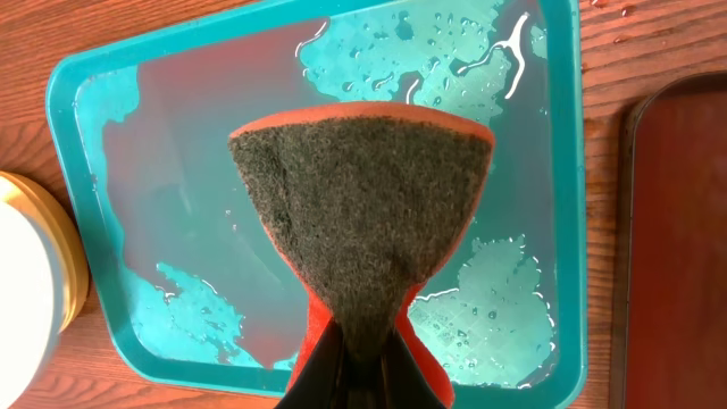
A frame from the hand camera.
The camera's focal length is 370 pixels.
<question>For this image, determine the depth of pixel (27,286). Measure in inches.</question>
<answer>Roughly 12.7 inches.</answer>
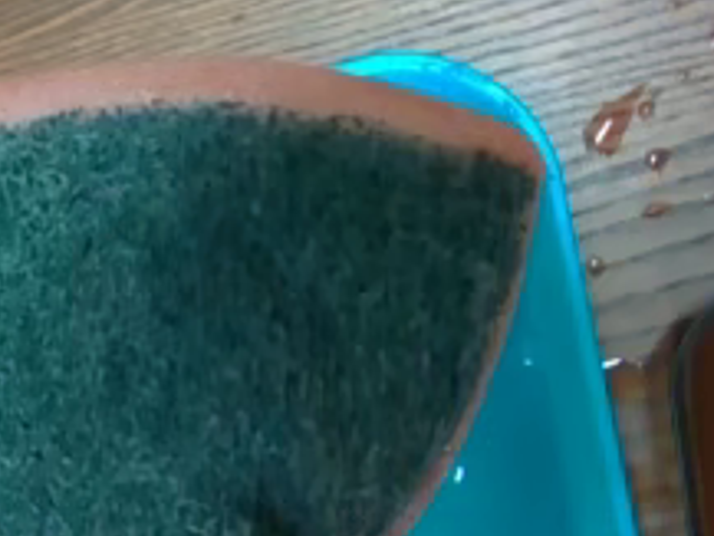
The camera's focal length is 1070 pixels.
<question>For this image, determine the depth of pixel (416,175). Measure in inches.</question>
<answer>Roughly 3.1 inches.</answer>
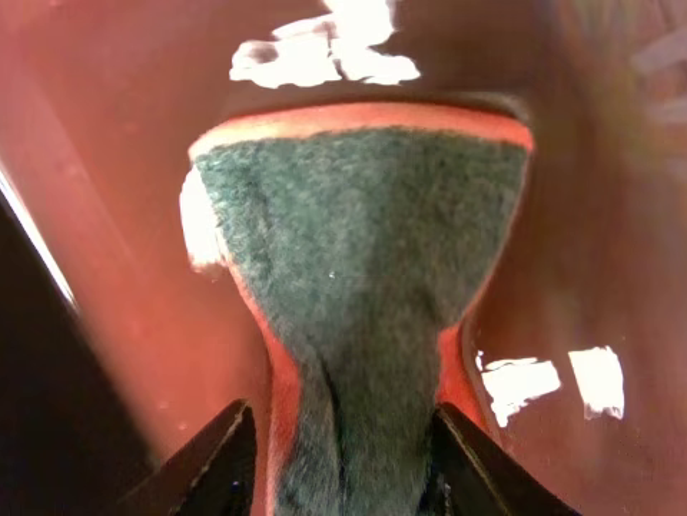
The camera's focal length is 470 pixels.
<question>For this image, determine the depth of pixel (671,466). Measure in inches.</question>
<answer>Roughly 4.1 inches.</answer>
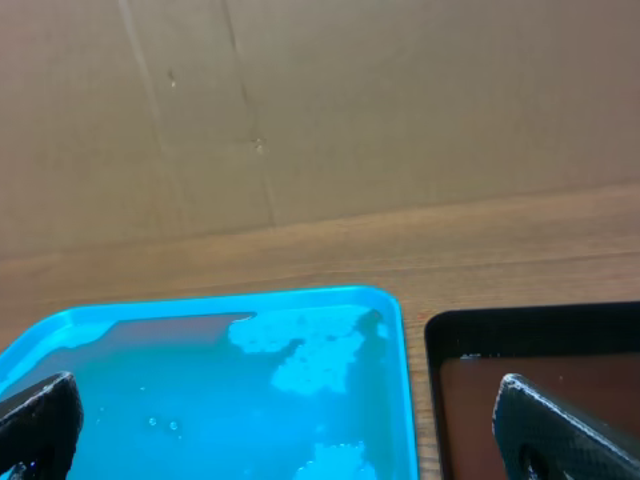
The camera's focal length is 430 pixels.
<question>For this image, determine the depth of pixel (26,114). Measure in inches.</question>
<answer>Roughly 24.8 inches.</answer>
